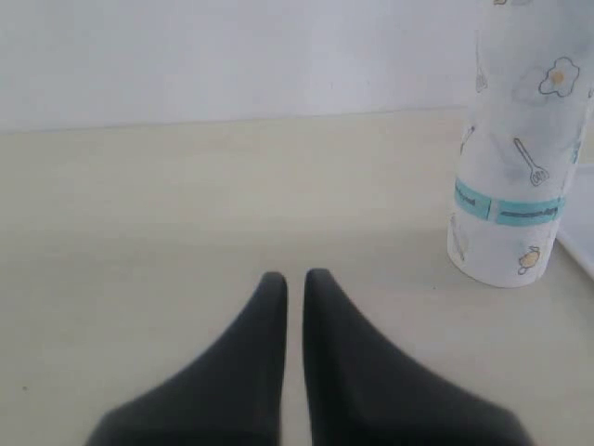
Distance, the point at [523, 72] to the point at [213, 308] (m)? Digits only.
0.276
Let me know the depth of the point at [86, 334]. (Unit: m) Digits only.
0.349
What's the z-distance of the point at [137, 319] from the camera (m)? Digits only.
0.360
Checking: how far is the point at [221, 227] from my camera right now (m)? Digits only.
0.457
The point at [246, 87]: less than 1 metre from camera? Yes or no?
Yes
